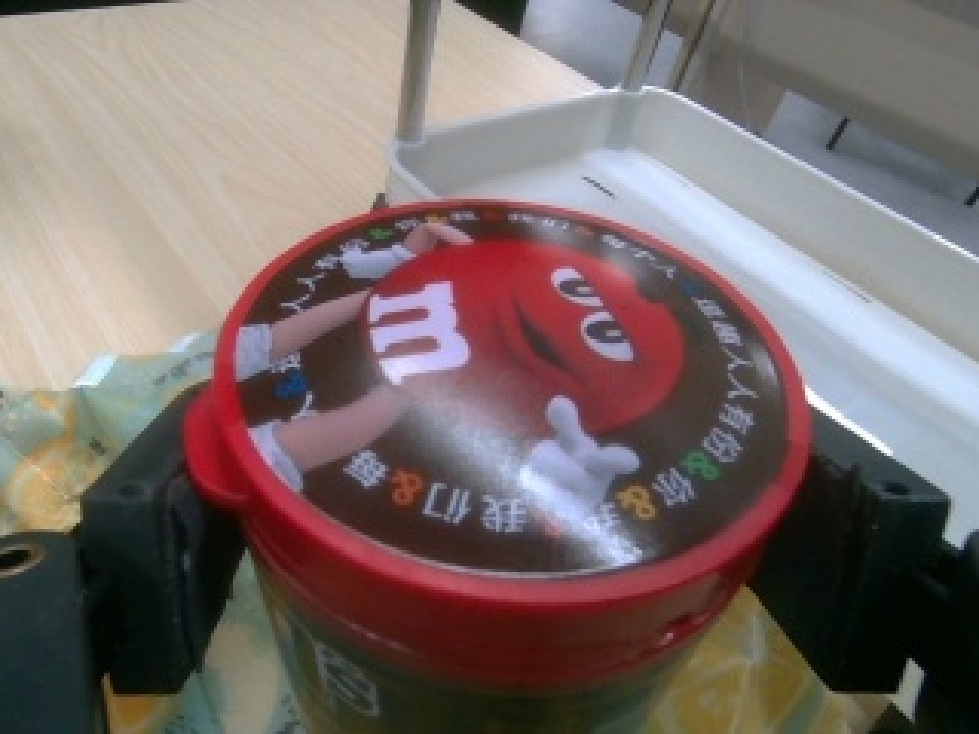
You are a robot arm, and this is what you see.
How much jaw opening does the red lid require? My estimate is 6.3cm.
